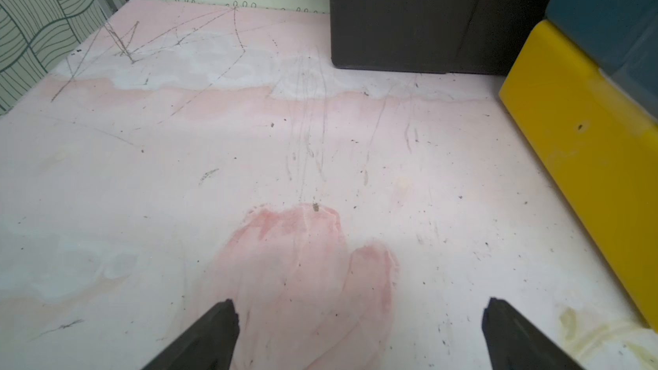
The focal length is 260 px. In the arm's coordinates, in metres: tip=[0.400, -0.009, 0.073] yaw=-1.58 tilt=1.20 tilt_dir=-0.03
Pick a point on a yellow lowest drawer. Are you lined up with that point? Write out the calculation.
Yellow lowest drawer: pixel (620, 182)
Going straight down, the gripper lands at: (354, 349)
Offset right in the picture ≈ 0.164 m
Offset up in the picture ≈ 0.079 m
Picture right, in the arm's axes = (cos(yaw), sin(yaw)) = (cos(-1.58), sin(-1.58)) = (-0.009, -1.000)
Picture up, in the arm's axes = (-sin(yaw), cos(yaw)) = (1.000, -0.009)
Move = offset right × picture right + offset up × picture up = 0.164 × (-0.009, -1.000) + 0.079 × (1.000, -0.009) = (0.078, -0.165) m
Goal = tip + move = (0.400, -0.009) + (0.078, -0.165) = (0.478, -0.174) m
Distance to move = √(0.078² + (-0.165)²) = 0.183 m
Lined up (within 0.02 m)? 0.183 ≥ 0.02, so no
